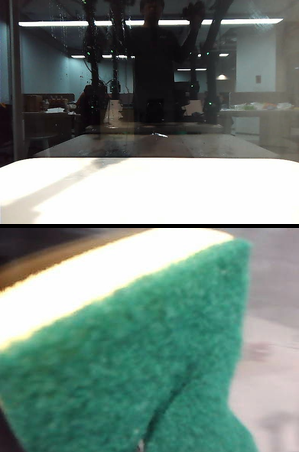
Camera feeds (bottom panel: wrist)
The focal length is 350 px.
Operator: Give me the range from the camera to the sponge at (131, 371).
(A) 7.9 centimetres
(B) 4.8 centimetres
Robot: (A) 7.9 centimetres
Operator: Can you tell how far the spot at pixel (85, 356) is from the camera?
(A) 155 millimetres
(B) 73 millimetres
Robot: (B) 73 millimetres
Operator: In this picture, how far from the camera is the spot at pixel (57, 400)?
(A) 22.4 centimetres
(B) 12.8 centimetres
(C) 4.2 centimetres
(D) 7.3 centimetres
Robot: (D) 7.3 centimetres
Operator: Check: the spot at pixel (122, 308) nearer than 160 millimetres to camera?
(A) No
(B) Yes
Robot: (B) Yes
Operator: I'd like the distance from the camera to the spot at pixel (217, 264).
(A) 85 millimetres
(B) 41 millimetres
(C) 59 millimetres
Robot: (A) 85 millimetres
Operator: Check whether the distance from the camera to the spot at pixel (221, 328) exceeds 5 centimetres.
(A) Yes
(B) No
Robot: (A) Yes
